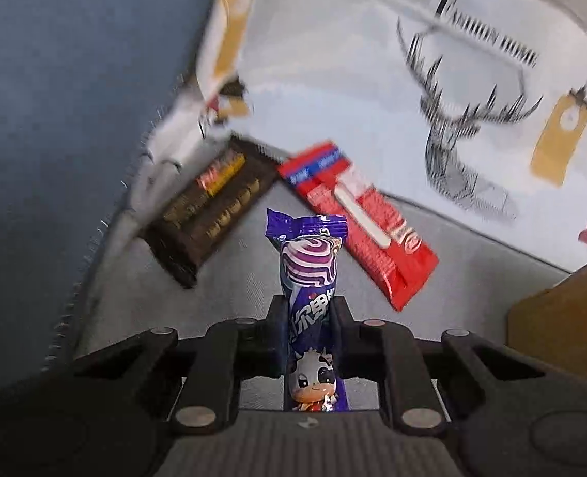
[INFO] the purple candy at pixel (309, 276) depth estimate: 134 mm
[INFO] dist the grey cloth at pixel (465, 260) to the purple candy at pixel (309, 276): 238 mm
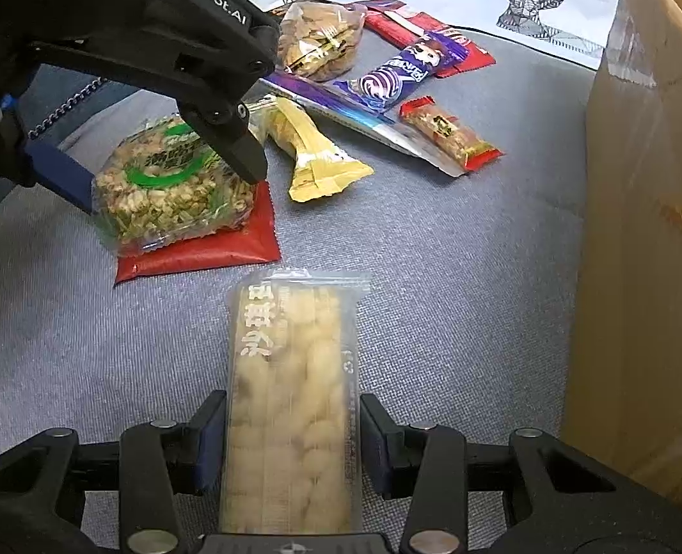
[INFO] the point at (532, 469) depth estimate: 75 mm
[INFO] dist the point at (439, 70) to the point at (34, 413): 343 mm
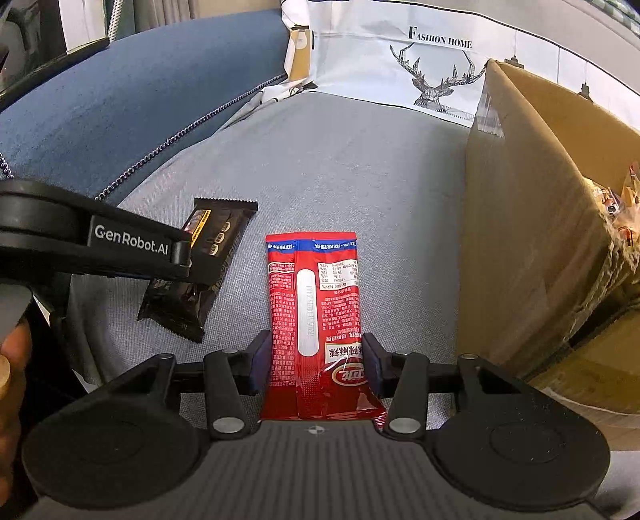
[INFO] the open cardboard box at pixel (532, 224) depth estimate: 101 mm
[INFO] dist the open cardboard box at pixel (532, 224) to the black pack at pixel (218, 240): 192 mm
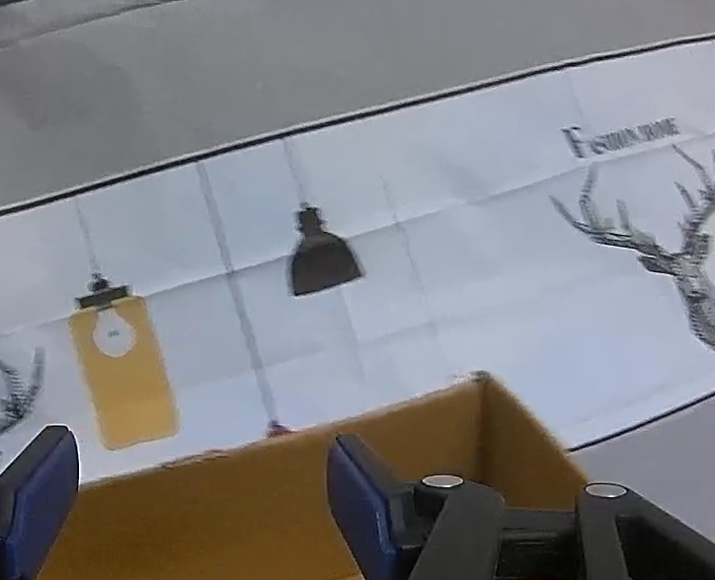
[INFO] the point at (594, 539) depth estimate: 81 mm
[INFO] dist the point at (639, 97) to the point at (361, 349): 348 mm
